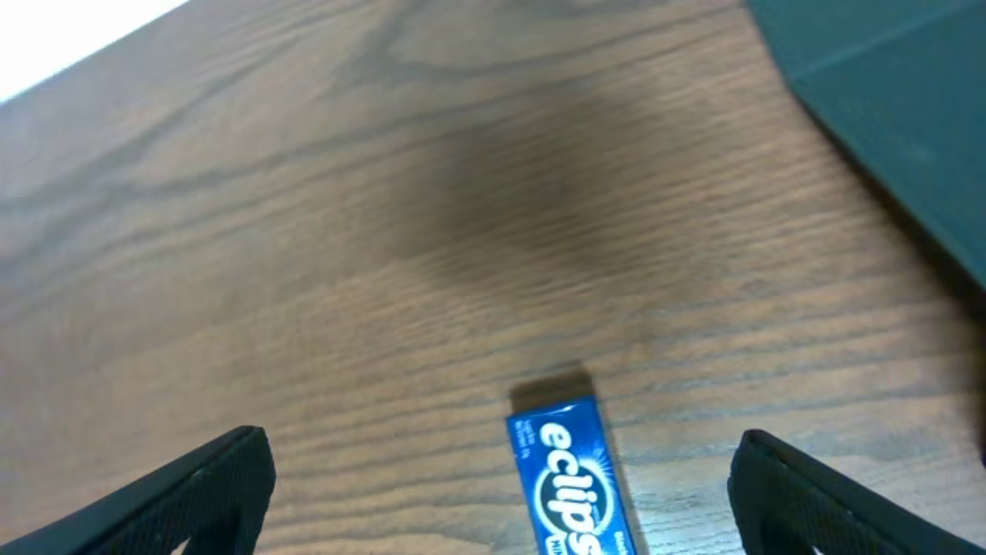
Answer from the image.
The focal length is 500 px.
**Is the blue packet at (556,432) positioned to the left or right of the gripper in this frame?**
Confirmed: right.

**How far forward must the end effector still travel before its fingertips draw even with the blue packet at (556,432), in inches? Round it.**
Roughly 3 inches ahead of the tips.

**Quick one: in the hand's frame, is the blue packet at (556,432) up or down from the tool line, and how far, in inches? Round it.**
Go 3 inches down.

